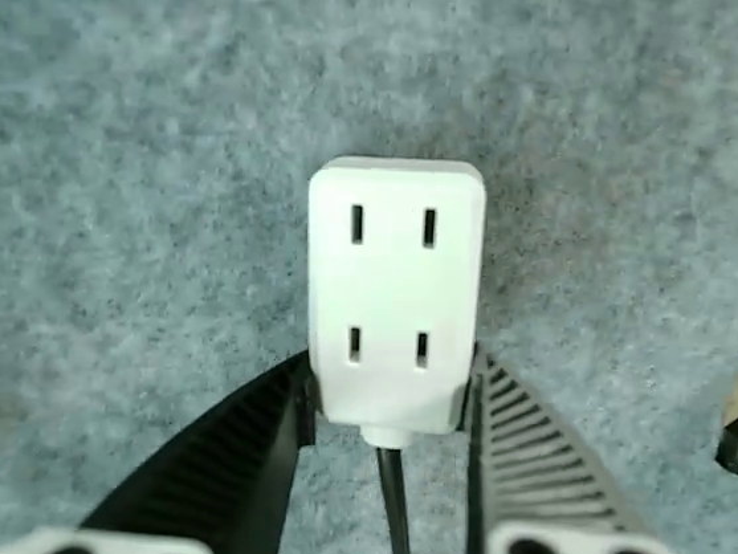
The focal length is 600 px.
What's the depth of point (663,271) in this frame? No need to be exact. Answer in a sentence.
From the viewpoint of this photo, point (663,271) is 18 cm away.
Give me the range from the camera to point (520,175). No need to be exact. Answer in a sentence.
Point (520,175) sits 15 cm from the camera.
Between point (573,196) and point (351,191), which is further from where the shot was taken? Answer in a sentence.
Of point (351,191) and point (573,196), the more distant from the viewpoint is point (573,196).
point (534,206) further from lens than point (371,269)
yep
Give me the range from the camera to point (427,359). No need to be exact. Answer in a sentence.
The camera is separated from point (427,359) by 12 cm.
